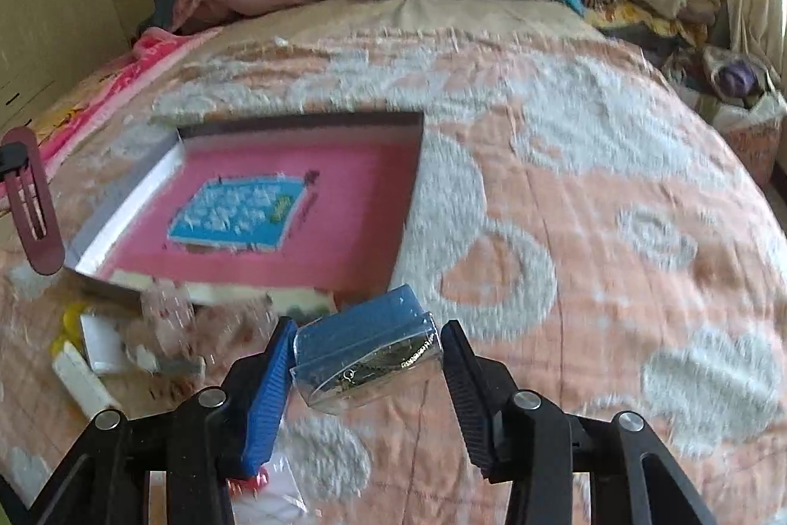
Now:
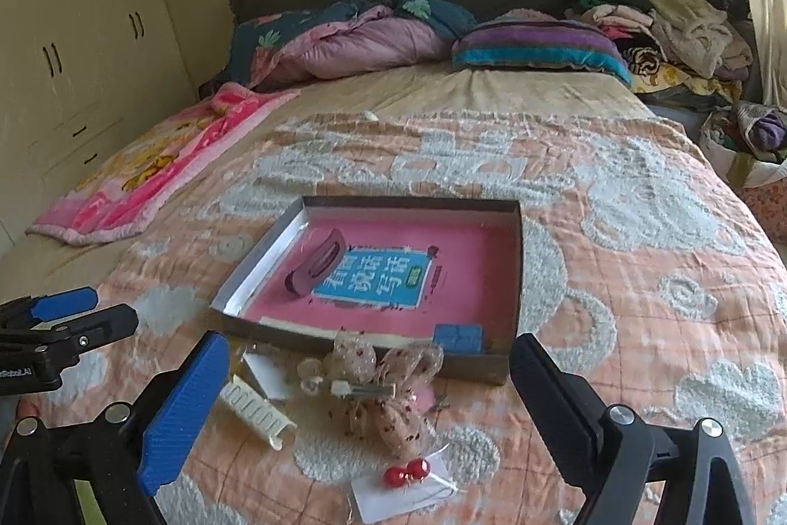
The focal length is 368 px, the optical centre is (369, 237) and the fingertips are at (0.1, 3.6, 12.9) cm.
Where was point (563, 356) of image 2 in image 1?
[473, 318]
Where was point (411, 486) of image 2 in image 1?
[241, 501]
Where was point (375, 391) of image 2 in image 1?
[182, 368]
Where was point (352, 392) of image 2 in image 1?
[158, 367]
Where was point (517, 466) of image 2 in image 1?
[395, 483]
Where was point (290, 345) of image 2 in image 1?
[131, 303]
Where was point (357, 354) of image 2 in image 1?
[160, 316]
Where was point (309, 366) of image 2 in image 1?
[137, 330]
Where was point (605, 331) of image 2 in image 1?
[539, 282]
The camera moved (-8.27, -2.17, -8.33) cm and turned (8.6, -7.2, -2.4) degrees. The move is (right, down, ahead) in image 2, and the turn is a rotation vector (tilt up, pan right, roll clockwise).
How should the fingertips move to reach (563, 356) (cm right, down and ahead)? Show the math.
Same point in image 1: (473, 318)
Lens distortion: too large to triangulate
Depth ≈ 27.4 cm
Right of the camera ≈ 16.7 cm
Down from the camera ≈ 10.3 cm
From the fingertips = (right, down, depth) − fingertips = (16.7, 10.3, 27.4) − (0.1, 3.6, 12.9) = (16.6, 6.7, 14.5) cm
Between the fingers? no
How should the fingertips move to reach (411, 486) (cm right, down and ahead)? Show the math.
Same point in image 1: (241, 501)
Lens distortion: too large to triangulate
Depth ≈ 21.5 cm
Right of the camera ≈ 3.0 cm
Down from the camera ≈ 17.5 cm
From the fingertips = (right, down, depth) − fingertips = (3.0, 17.5, 21.5) − (0.1, 3.6, 12.9) = (2.9, 13.9, 8.6) cm
Between the fingers? no
